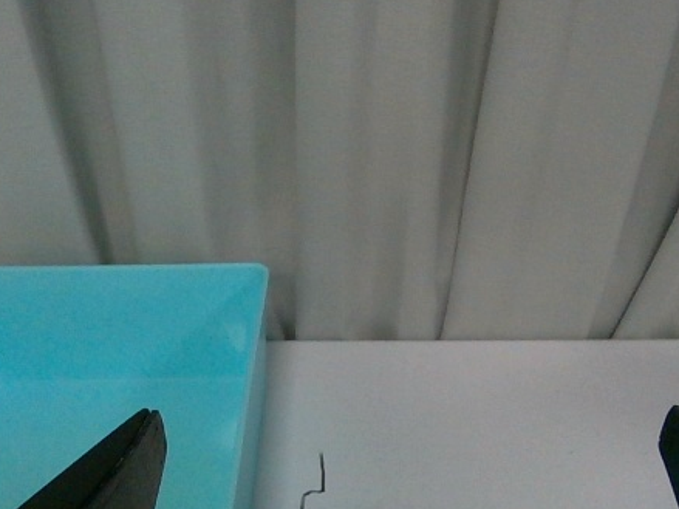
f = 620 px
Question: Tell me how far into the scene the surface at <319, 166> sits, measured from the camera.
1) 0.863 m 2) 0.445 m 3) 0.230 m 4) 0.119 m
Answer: 2

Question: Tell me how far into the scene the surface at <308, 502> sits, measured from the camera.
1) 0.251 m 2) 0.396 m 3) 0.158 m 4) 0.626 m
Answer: 2

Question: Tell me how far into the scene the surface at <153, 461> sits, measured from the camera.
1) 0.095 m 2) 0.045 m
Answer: 1

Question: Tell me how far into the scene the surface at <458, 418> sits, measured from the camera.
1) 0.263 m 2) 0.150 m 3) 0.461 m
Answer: 3

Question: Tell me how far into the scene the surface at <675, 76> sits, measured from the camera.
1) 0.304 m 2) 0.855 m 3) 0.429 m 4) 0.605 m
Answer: 3

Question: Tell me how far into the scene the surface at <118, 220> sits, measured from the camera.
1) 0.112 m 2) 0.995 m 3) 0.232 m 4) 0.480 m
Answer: 4

